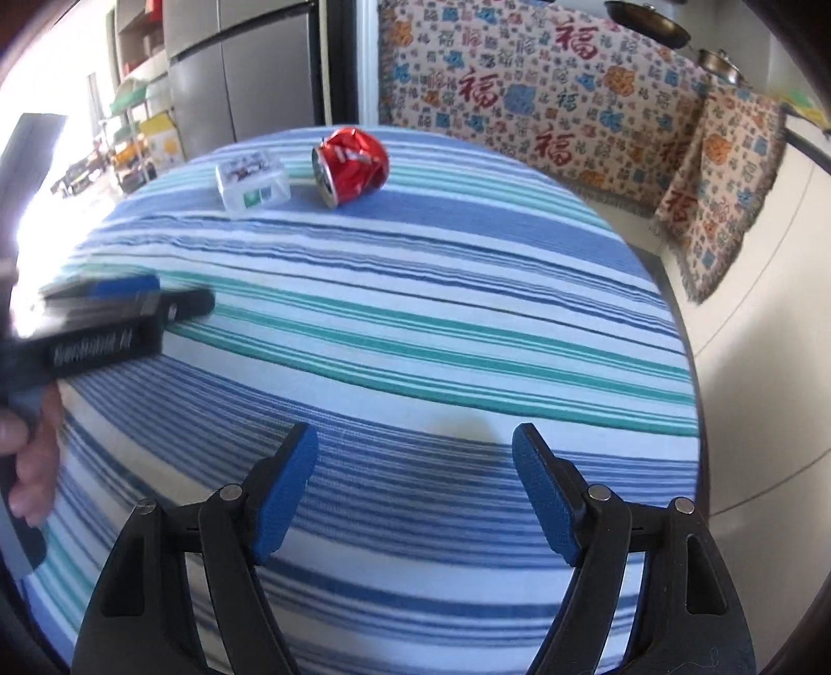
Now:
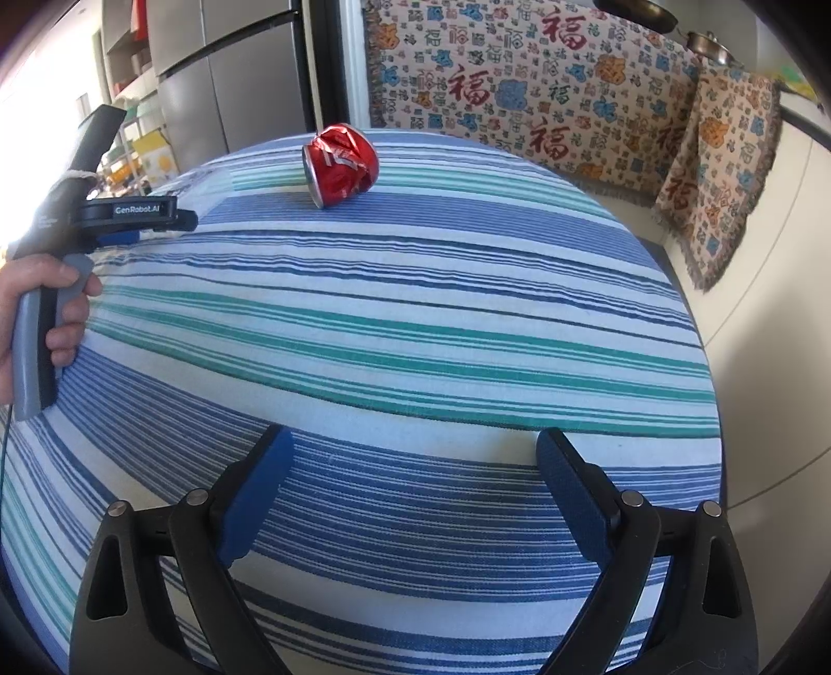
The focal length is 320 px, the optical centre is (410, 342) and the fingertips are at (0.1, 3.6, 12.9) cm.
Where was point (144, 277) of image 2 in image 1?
[158, 258]
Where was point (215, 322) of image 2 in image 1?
[232, 306]
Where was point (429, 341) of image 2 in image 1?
[433, 332]
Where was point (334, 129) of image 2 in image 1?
[345, 129]
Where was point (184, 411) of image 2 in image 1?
[200, 388]
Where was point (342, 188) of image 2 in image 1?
[354, 185]
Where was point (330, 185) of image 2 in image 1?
[343, 183]
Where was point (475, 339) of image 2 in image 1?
[475, 333]
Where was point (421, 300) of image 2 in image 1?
[427, 294]
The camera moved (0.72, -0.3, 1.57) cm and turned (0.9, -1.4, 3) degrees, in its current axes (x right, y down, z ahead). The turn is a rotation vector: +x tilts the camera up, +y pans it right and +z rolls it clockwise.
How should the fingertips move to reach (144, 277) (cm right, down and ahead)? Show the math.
In image 1: (158, 258)
Lens distortion: too large to triangulate
Depth: about 19.7 cm
Right of the camera: about -22.6 cm
Down from the camera: about -5.5 cm
From the fingertips = (right, down, depth) - fingertips = (-22.6, -5.5, 19.7) - (0.1, 3.6, 12.9) = (-22.7, -9.1, 6.8) cm
Between the fingers? no
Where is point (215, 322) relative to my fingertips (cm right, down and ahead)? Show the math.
In image 1: (232, 306)
Lens distortion: too large to triangulate
Depth: about 16.3 cm
Right of the camera: about -11.5 cm
Down from the camera: about -1.2 cm
From the fingertips = (right, down, depth) - fingertips = (-11.5, -1.2, 16.3) - (0.1, 3.6, 12.9) = (-11.6, -4.8, 3.4) cm
Between the fingers? no
